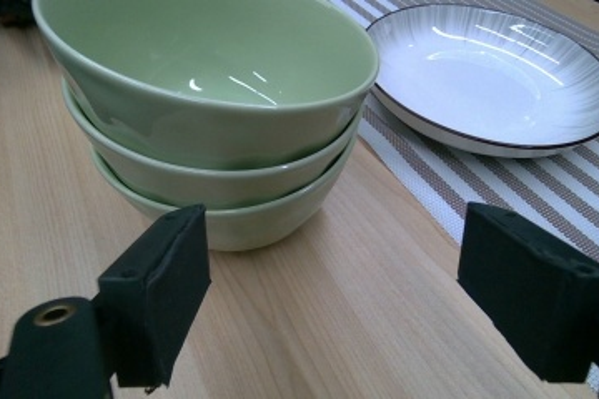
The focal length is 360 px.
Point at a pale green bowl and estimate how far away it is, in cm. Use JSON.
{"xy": [222, 83], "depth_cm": 20.9}
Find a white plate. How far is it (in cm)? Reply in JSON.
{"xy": [491, 83], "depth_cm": 29.6}
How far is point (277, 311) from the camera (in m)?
0.177
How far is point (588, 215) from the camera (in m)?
0.219
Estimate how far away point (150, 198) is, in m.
0.144
